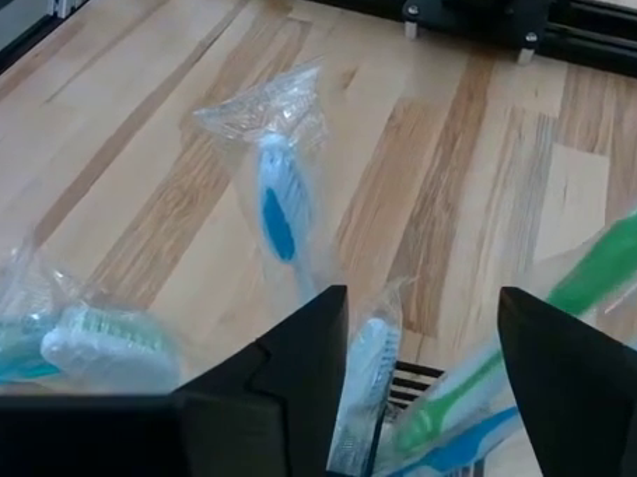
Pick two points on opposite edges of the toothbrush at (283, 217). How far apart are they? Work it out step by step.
True span ≈ 1.1 cm
Edges: (261, 218), (311, 216)
Span in the image = √((311 − 261)² + (218 − 216)²) = 50 px
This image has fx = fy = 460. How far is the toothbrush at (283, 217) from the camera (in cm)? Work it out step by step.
Depth = focal length × true span ÷ span in the image = 460 × 1.1 ÷ 50 = 10.1 cm
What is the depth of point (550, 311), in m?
0.088
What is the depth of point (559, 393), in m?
0.075
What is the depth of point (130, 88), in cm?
37.5
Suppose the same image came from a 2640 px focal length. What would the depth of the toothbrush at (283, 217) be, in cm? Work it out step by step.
Depth = focal length × true span ÷ span in the image = 2640 × 1.1 ÷ 50 = 58.1 cm
